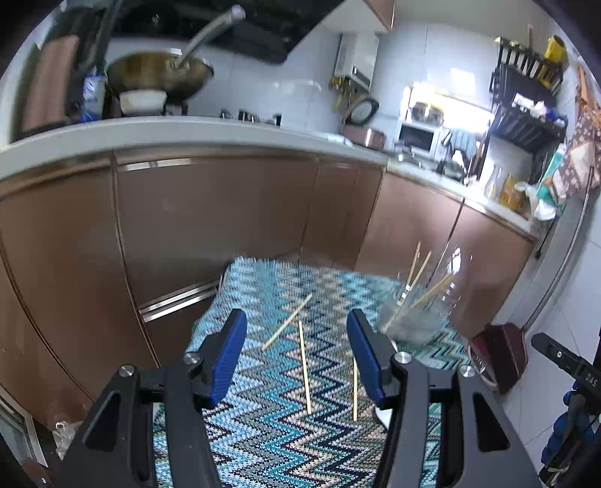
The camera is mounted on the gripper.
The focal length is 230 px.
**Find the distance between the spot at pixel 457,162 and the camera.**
Around 115.5 cm

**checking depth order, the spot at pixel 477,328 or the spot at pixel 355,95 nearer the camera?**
The spot at pixel 477,328

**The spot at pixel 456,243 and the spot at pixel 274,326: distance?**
Around 101.1 cm

